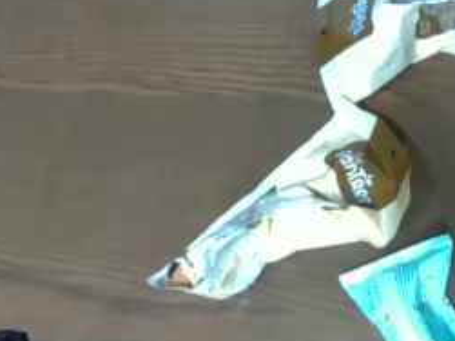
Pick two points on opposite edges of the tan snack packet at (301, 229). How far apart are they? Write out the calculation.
Real size ≈ 17.7 cm
Edges: (228, 297), (400, 138)
Size in the image = sqrt((400 - 228)^2 + (297 - 138)^2) = 234 px
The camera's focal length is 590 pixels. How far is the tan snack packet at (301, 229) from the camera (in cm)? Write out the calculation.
Depth = focal length * real size / size in the image = 590 * 17.7 / 234 = 44.6 cm
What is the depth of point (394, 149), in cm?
45.1
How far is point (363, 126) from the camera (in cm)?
47.4
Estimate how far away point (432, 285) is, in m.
0.410
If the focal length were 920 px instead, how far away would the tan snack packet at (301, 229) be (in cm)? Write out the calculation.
Depth = focal length * real size / size in the image = 920 * 17.7 / 234 = 69.6 cm
